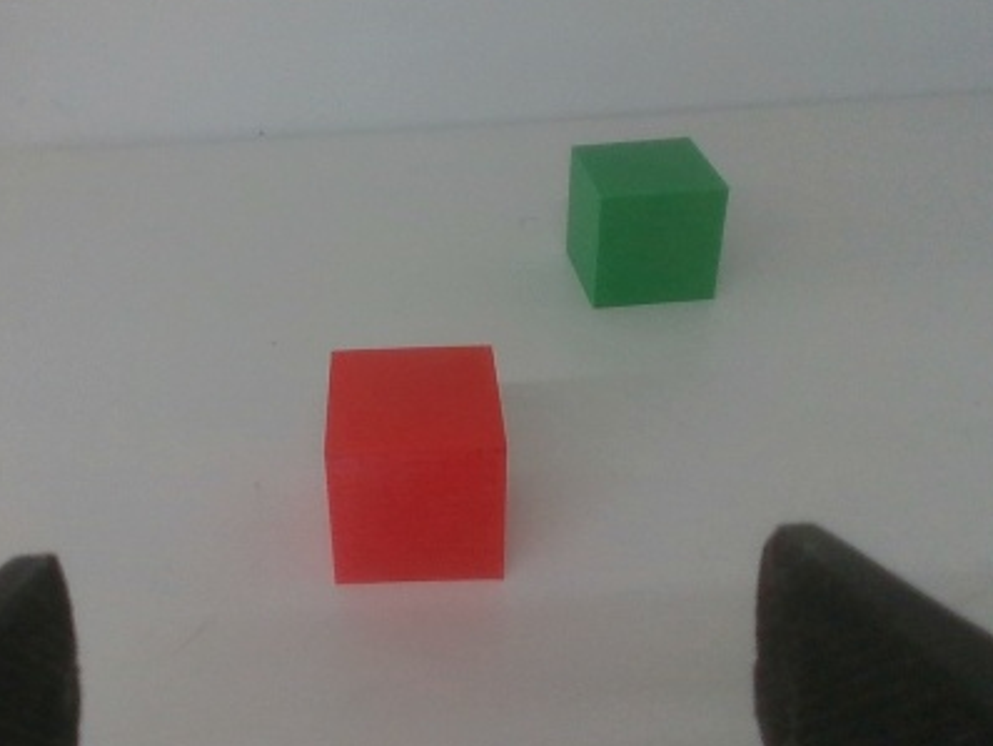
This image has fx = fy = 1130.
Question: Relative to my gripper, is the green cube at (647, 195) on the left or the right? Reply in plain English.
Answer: With respect to the fingers, the green cube at (647, 195) is located on the right.

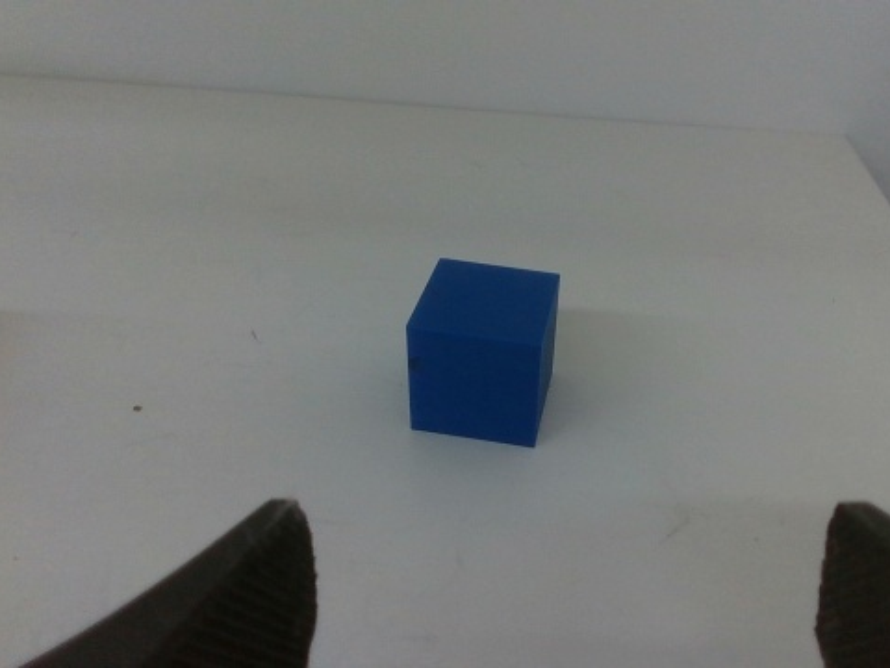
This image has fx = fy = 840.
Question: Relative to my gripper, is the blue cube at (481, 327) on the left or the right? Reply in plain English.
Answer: With respect to the fingers, the blue cube at (481, 327) is located on the left.

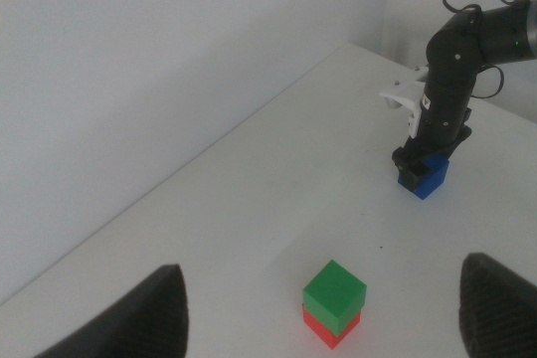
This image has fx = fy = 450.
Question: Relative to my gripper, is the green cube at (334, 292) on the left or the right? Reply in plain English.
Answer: With respect to the fingers, the green cube at (334, 292) is located on the right.

